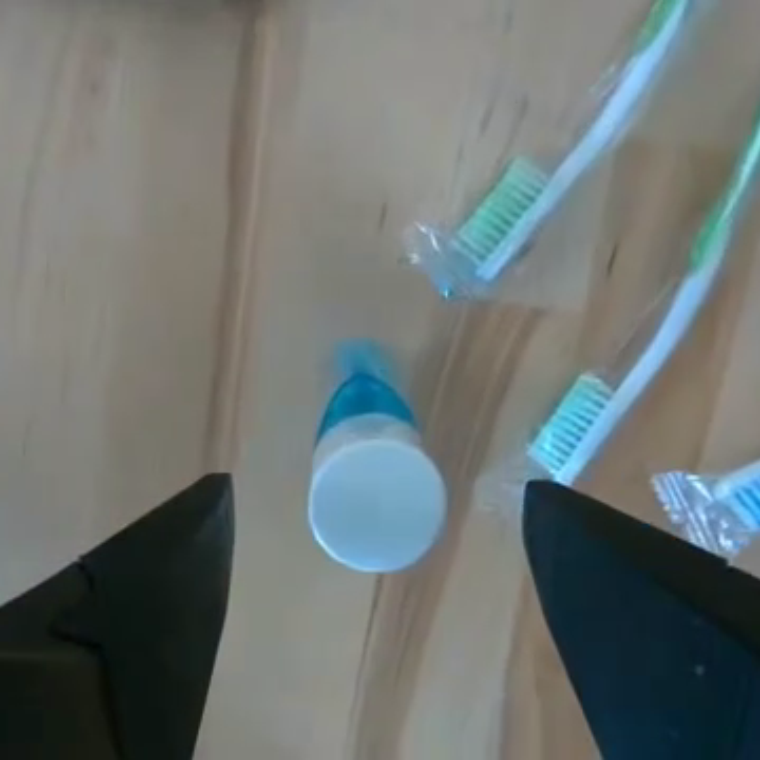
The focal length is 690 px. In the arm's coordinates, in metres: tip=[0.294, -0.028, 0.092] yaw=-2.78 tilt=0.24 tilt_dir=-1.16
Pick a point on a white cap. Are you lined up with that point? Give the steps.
White cap: pixel (374, 482)
Going straight down, the gripper lands at: (372, 474)
Error right in the picture ≈ 0.001 m
Error up in the picture ≈ -0.001 m
Picture right, in the arm's axes = (cos(yaw), sin(yaw)) = (cos(-2.78), sin(-2.78)) = (-0.935, -0.354)
Picture up, in the arm's axes = (-sin(yaw), cos(yaw)) = (0.354, -0.935)
Move = error right × picture right + error up × picture up = 0.001 × (-0.935, -0.354) + (-0.001) × (0.354, -0.935) = (-0.001, 0.001) m
Goal = tip + move = (0.294, -0.028) + (-0.001, 0.001) = (0.293, -0.027) m
Distance to move = √((-0.001)² + 0.001²) = 0.001 m
Lined up (within 0.02 m)? 0.001 < 0.02, so yes
